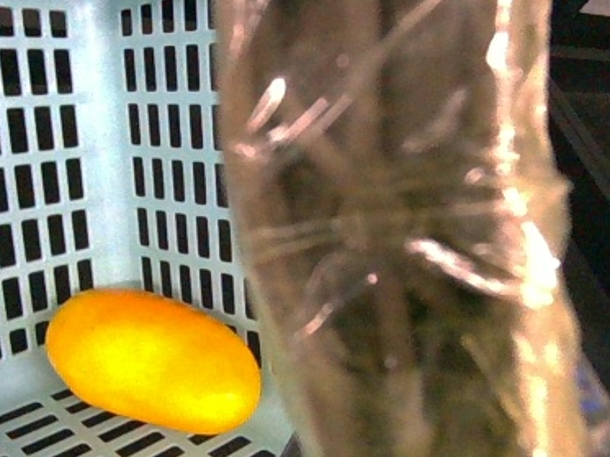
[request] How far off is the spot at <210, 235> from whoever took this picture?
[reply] around 322 mm
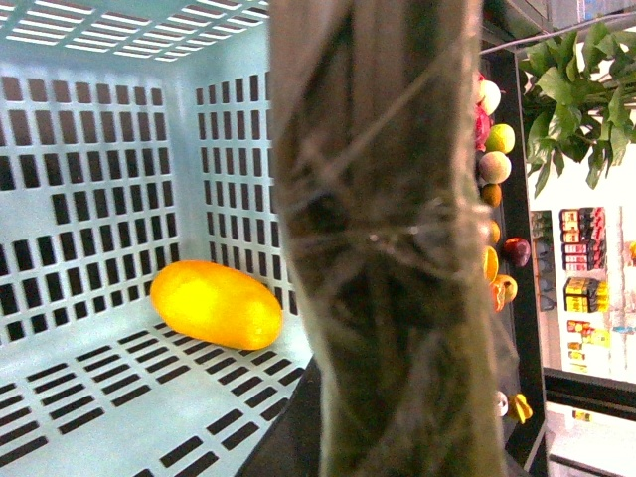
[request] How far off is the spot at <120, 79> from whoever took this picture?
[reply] around 308 mm
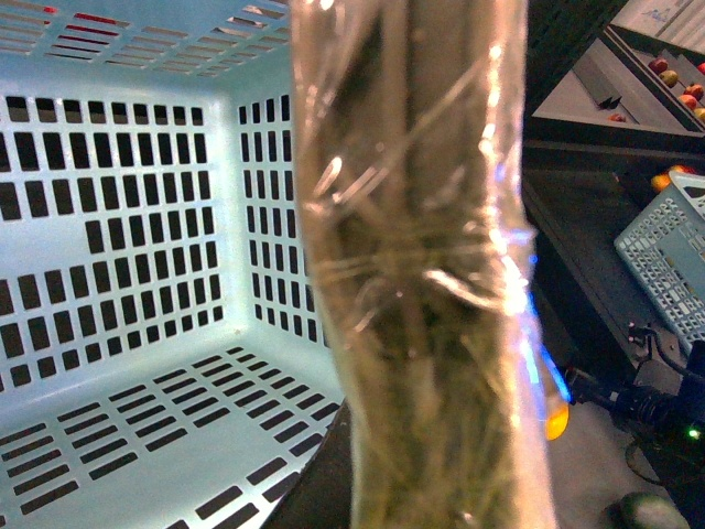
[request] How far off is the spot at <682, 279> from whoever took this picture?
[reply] around 935 mm
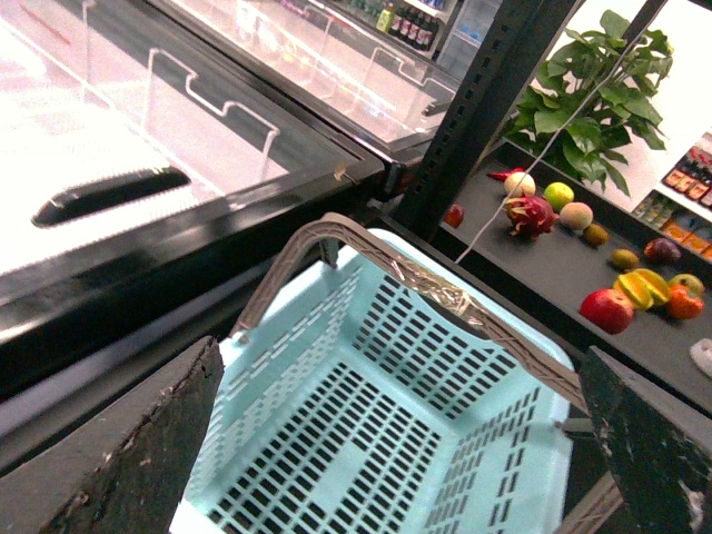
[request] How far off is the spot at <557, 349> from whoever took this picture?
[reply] around 523 mm
